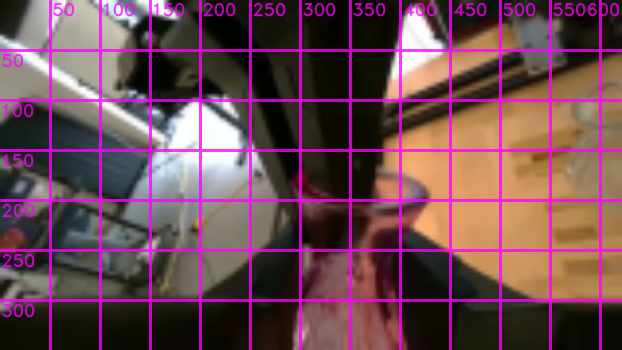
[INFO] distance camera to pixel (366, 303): 8.5 cm
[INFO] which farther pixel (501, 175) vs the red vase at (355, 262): Pixel (501, 175)
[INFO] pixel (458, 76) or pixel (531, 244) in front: Pixel (531, 244)
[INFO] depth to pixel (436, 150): 54.6 cm
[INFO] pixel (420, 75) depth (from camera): 64.1 cm
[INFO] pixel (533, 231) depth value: 39.9 cm
